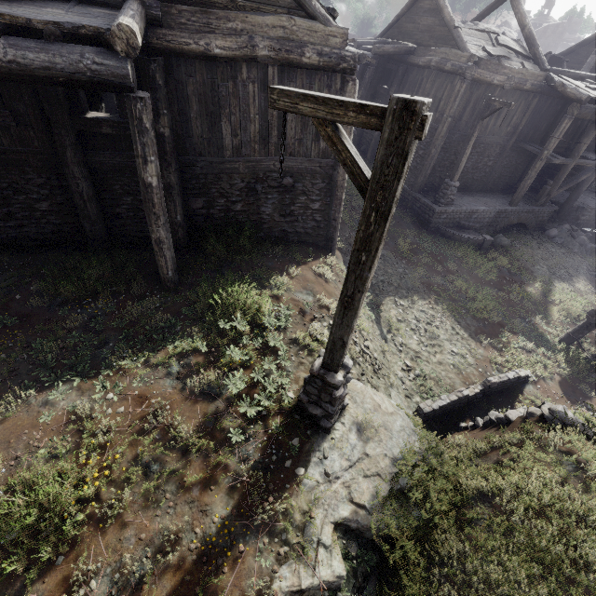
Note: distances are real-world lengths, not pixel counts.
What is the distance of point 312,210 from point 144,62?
5409 millimetres

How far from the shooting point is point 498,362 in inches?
410

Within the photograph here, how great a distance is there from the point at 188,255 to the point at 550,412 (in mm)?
9240

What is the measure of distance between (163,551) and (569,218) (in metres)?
25.2

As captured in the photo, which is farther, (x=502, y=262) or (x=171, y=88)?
(x=502, y=262)

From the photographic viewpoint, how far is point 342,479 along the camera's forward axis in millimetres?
4703

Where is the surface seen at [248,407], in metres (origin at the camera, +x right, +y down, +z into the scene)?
(-0.82, 1.81, 4.92)

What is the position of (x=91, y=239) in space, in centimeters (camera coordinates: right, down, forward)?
(-568, -160, 820)

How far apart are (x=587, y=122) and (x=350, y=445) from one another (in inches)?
950

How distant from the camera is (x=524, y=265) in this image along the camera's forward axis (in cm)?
1535

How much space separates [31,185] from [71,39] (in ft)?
11.3

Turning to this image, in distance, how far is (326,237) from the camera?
10.3 meters

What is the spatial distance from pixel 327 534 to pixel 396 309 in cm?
844

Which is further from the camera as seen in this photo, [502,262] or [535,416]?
[502,262]

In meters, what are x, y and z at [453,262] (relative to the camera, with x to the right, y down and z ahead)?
(7.42, -1.72, 14.26)

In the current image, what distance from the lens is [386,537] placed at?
15.4 feet

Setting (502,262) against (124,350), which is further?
(502,262)

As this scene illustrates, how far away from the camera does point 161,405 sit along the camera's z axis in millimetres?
5051

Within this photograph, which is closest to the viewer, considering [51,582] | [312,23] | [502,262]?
[51,582]

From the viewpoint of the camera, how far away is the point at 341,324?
4.03 m

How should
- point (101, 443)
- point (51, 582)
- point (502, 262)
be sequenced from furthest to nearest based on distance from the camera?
point (502, 262), point (101, 443), point (51, 582)

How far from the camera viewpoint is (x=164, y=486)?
165 inches

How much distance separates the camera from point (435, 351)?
10328mm
